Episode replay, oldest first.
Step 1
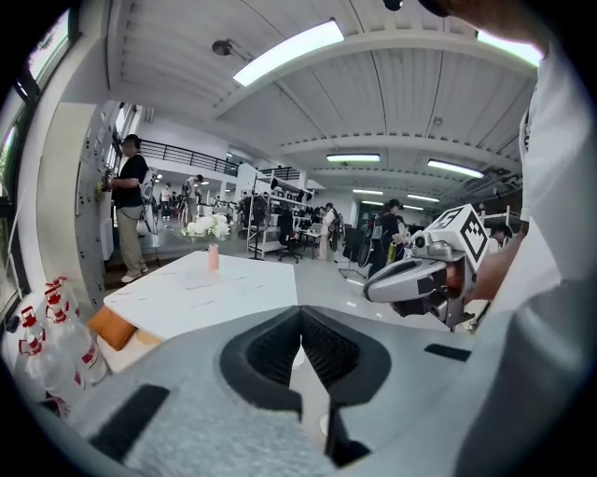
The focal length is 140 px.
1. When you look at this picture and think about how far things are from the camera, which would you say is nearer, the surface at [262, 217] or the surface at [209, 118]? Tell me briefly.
That's the surface at [209, 118].
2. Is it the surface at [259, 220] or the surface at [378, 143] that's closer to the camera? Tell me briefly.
Should be the surface at [378, 143].
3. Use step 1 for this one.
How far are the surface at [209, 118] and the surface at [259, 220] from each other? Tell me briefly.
About 7.8 feet, straight-line.
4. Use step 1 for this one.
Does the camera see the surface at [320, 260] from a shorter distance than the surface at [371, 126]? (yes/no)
No.
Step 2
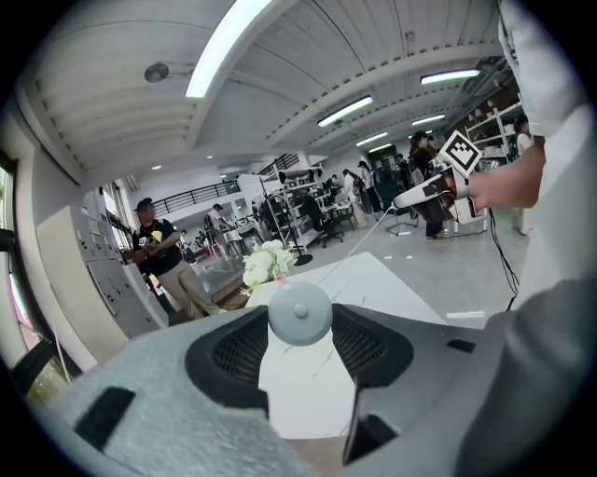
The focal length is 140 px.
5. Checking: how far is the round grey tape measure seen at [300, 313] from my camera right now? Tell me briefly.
Close to 0.3 feet.
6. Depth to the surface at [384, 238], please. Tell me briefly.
Roughly 8.1 feet from the viewpoint.
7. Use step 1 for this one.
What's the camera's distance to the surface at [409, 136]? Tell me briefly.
Somewhere near 6.2 feet.
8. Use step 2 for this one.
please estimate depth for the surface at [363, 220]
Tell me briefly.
That's 10.8 feet.
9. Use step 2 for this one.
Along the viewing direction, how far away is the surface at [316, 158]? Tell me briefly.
Approximately 15.9 feet.
